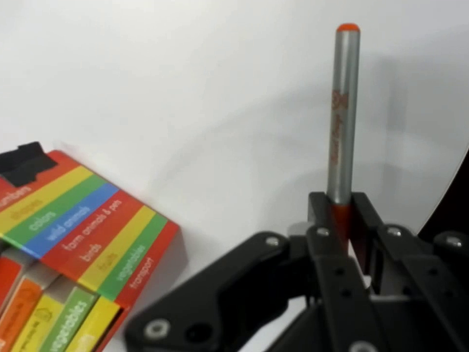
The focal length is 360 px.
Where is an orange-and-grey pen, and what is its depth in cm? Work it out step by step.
Pixel: (348, 32)
Endpoints: (330, 132), (354, 134)
Span in pixels = sqrt((354 - 330)^2 + (134 - 132)^2) = 24 px
Physical span ≈ 1.0 cm
Distance = focal length * physical span / span in pixels = 360 * 1.0 / 24 = 15.0 cm
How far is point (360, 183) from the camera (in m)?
0.264
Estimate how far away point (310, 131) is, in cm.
25.0
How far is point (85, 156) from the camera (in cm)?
25.9
